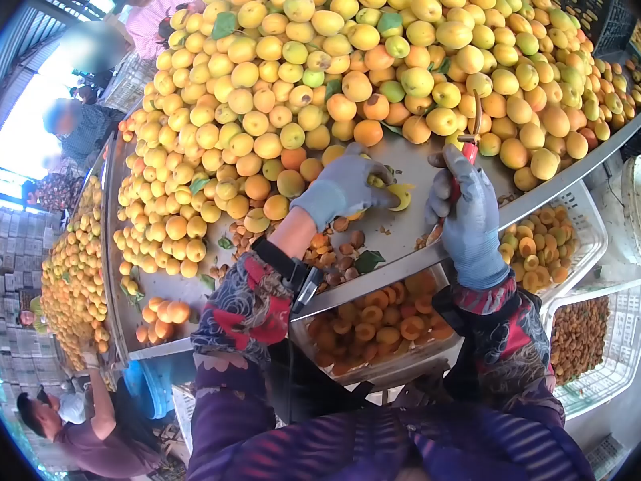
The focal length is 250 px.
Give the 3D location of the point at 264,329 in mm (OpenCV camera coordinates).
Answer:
(-61, 97, 252)

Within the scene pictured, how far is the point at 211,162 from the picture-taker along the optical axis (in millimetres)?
449

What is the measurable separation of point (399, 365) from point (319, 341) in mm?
203

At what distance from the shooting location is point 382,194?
1.050ft

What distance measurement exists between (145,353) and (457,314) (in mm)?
731

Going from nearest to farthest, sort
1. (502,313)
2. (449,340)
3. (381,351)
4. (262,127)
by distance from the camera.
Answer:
1. (502,313)
2. (262,127)
3. (449,340)
4. (381,351)

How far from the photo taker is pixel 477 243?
0.661 ft

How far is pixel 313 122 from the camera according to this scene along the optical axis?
0.37 metres

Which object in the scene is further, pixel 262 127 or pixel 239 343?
pixel 262 127

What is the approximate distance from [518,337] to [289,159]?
43.1cm

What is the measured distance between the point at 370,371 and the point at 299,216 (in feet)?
1.29

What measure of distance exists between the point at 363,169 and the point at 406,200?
0.08 metres

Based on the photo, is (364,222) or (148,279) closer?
(364,222)

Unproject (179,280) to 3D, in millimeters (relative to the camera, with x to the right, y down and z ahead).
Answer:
(-355, 102, 540)

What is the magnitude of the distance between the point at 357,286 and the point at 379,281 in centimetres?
3.1

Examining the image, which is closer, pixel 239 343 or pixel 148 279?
pixel 239 343

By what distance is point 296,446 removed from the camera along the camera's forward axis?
16.7 cm

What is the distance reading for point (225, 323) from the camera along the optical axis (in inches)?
9.17

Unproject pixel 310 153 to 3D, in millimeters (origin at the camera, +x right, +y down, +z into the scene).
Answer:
(-18, -155, 423)

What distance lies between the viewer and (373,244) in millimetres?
377

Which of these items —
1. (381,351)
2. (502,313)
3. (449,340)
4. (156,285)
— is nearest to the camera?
(502,313)

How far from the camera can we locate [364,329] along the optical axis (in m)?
0.53

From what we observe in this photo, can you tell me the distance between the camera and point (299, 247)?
282mm
